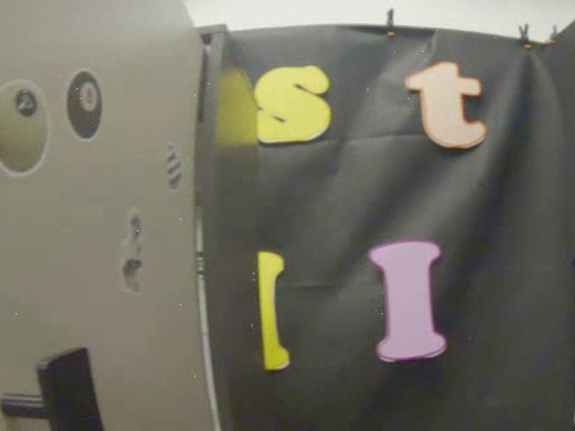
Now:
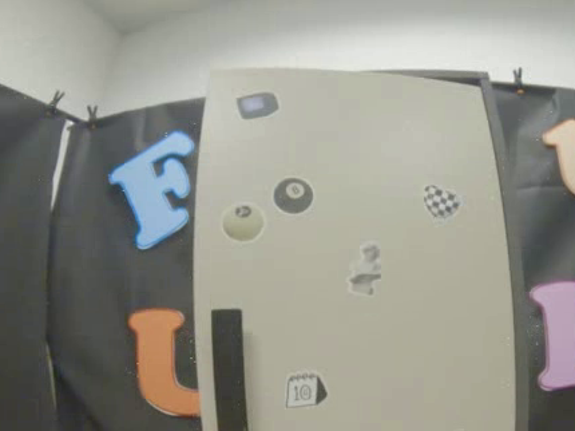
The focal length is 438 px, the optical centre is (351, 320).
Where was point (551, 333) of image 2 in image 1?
[393, 299]
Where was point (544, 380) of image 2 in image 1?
[384, 350]
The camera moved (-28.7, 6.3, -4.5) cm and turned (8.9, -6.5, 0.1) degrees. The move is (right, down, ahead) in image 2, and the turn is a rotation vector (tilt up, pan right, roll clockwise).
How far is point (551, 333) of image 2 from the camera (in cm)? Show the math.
Same point in image 1: (393, 299)
Lens distortion: too large to triangulate
Estimated depth ≈ 101.0 cm
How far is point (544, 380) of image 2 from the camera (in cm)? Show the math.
Same point in image 1: (384, 350)
Lens distortion: too large to triangulate
Estimated depth ≈ 100.6 cm
